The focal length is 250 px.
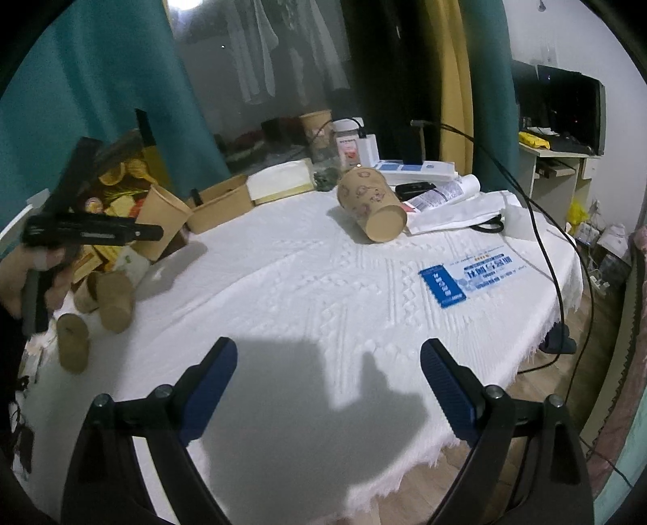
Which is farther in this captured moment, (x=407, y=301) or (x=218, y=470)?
(x=407, y=301)

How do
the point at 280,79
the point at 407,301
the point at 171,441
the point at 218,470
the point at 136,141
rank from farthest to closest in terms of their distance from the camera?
the point at 280,79 → the point at 136,141 → the point at 407,301 → the point at 218,470 → the point at 171,441

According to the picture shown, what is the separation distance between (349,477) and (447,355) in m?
0.109

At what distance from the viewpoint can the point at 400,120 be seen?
84.1cm

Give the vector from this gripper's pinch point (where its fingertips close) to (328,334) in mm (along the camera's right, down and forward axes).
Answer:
(1, 20, 87)

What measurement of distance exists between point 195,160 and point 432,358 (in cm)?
56.2

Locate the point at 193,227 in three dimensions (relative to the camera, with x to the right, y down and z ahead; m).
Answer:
(-0.271, -0.088, 0.451)

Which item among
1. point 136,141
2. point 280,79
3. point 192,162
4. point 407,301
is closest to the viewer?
point 407,301

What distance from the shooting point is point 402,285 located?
0.780 feet

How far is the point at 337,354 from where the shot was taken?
0.198 m

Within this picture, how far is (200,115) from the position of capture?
39.2 cm

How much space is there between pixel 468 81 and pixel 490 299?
0.808 metres

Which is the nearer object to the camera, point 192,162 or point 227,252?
point 227,252

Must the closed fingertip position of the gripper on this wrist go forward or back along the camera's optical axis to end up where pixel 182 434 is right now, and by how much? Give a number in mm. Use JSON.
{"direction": "back", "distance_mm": 75}

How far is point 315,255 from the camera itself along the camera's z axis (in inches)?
12.19

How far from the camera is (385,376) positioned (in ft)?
0.568

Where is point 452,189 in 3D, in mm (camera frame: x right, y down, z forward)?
(182, -118, 313)

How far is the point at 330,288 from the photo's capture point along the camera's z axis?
25.9 cm

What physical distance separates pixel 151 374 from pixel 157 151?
0.464m

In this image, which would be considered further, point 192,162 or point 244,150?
point 244,150

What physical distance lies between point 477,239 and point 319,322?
8.21 inches

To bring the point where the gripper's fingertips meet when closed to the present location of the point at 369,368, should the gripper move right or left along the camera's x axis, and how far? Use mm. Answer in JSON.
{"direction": "right", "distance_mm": 32}

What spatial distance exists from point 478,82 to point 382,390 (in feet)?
3.015

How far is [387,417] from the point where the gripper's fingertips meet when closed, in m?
0.080

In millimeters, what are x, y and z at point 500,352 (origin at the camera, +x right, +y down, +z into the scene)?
(140, 67, 157)

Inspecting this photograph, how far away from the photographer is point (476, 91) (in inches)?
21.81

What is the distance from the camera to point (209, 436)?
0.155 m
